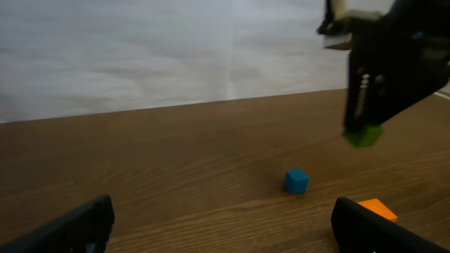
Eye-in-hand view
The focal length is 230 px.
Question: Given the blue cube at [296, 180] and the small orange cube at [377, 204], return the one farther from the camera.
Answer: The blue cube

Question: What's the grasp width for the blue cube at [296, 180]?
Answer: 35 mm

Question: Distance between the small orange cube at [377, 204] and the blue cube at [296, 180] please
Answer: 111 mm

